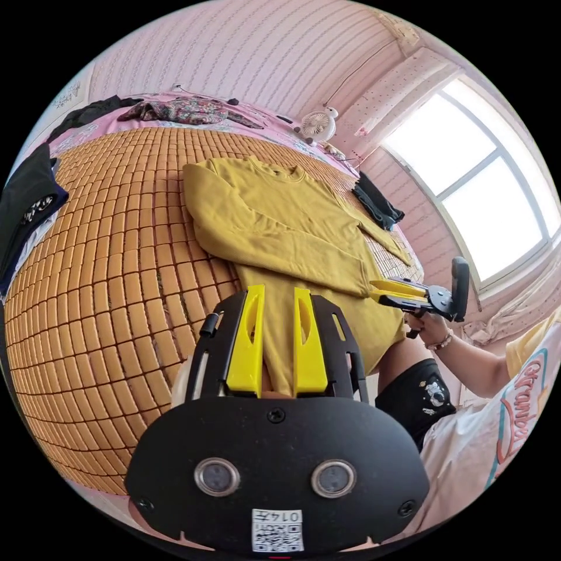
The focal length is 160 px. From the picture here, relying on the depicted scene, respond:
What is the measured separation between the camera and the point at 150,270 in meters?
0.149

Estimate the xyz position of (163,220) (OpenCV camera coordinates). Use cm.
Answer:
(-16.4, -9.0, 17.9)

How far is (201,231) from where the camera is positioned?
18.7 cm

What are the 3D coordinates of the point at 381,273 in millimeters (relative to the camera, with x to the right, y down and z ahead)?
(287, -36, 428)

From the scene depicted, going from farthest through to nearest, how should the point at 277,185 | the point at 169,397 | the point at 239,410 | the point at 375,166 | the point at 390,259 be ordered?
the point at 375,166
the point at 390,259
the point at 277,185
the point at 169,397
the point at 239,410

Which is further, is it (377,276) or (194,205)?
(377,276)

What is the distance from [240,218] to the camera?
0.227 metres

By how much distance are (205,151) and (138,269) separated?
33.6 centimetres

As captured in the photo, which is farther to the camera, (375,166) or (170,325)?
(375,166)

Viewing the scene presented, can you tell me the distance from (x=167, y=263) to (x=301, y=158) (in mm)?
636

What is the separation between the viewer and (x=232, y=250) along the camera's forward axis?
0.195 meters

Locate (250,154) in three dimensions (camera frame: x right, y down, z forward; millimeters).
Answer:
(-90, -359, 359)

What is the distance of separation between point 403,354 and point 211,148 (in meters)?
0.706

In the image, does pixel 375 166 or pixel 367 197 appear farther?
pixel 375 166

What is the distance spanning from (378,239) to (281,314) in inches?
19.49

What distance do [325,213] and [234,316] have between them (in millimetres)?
386

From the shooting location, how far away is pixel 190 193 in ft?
0.635

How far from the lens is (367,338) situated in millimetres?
270

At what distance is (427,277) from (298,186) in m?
1.441

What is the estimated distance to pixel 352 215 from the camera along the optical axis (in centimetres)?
47.6

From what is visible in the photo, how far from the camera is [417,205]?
1035 millimetres

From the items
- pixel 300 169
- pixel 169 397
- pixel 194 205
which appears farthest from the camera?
pixel 300 169

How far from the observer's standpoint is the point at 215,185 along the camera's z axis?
20.8cm
